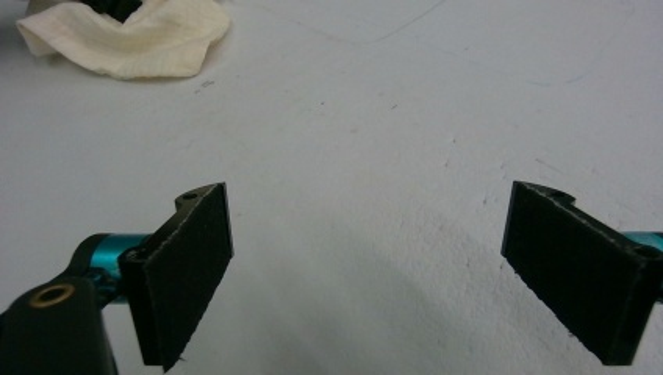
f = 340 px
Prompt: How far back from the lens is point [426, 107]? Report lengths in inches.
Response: 8.1 in, roughly.

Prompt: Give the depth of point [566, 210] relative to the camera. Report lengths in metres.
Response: Its depth is about 0.077 m.

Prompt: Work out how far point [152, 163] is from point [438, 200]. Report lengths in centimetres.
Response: roughly 15.1 cm

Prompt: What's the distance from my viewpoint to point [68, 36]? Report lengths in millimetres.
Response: Point [68, 36] sits about 250 mm away.

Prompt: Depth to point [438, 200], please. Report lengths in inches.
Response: Around 6.3 in.

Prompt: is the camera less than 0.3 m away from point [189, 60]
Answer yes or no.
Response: yes

